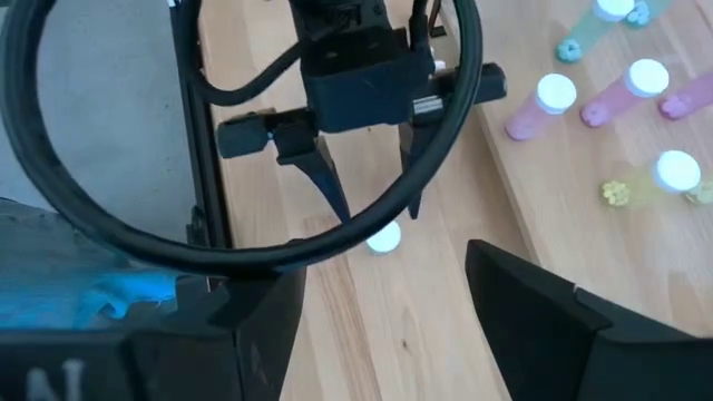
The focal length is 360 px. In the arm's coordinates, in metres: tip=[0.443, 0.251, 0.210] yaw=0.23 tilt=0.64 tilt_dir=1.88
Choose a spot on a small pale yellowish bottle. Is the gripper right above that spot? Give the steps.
Small pale yellowish bottle: pixel (664, 178)
Spot straight below the gripper: (383, 290)
Offset right in the picture ≈ 0.180 m
Offset up in the picture ≈ 0.065 m
Picture right, in the arm's axes = (cos(yaw), sin(yaw)) = (cos(0.23), sin(0.23)) = (0.974, 0.228)
Picture up, in the arm's axes = (-sin(yaw), cos(yaw)) = (-0.228, 0.974)
Move = offset right × picture right + offset up × picture up = 0.180 × (0.974, 0.228) + 0.065 × (-0.228, 0.974) = (0.160, 0.104) m
Goal = tip + move = (0.443, 0.251) + (0.160, 0.104) = (0.603, 0.355) m
Length of the move = √(0.160² + 0.104²) = 0.191 m
Lined up (within 0.02 m)? 0.191 ≥ 0.02, so no
